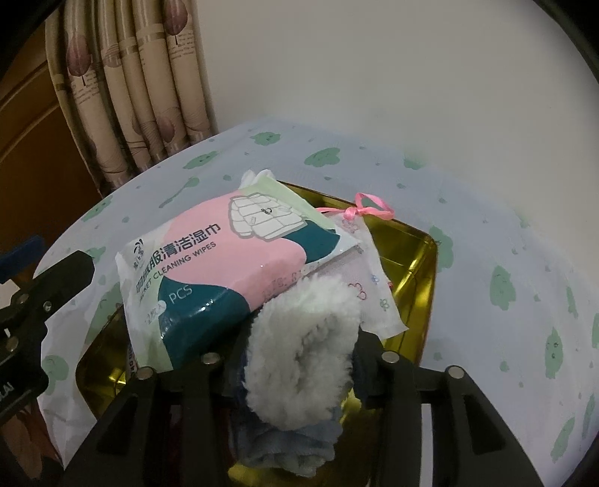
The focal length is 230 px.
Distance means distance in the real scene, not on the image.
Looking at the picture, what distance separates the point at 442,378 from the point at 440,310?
0.104 m

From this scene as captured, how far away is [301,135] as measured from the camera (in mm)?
336

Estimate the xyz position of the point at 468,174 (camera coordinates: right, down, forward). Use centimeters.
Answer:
(22.8, -10.7, 23.3)

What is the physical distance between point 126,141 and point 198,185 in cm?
46.1

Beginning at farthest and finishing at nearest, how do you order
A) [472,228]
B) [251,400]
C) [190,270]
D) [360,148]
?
[360,148]
[472,228]
[190,270]
[251,400]

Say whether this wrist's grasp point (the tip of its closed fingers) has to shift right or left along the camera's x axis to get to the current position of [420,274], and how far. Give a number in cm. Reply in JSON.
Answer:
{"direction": "right", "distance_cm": 8.6}

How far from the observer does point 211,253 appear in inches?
3.82

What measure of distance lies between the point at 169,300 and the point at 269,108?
0.413m

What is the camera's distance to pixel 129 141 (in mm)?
453

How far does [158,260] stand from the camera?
92 millimetres

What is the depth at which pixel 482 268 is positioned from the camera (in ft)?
0.557

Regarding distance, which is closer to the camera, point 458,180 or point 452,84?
point 452,84

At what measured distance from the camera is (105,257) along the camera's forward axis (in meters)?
0.191

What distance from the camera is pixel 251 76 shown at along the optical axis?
1.110 ft

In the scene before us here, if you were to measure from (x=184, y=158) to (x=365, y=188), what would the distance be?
0.899ft

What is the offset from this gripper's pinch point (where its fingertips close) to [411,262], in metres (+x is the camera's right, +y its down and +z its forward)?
(0.086, -0.030, 0.035)

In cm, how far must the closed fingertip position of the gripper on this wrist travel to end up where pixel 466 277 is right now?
15.3

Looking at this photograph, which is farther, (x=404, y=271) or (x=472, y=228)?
(x=472, y=228)

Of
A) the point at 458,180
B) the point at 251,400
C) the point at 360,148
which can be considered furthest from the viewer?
the point at 360,148

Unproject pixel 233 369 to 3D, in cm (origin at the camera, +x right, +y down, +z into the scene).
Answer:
(-2.3, 4.1, 7.2)

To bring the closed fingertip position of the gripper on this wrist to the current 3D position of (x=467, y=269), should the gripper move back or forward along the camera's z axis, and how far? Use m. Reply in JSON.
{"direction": "forward", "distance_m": 0.041}

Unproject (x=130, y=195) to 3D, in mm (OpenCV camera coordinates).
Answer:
(-243, -85, 260)

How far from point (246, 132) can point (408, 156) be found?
0.884 feet

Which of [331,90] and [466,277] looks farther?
[331,90]

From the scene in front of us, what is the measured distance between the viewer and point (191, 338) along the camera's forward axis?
0.260ft

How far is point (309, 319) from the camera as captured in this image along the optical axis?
8.1 cm

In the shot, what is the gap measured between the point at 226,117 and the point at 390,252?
50.9cm
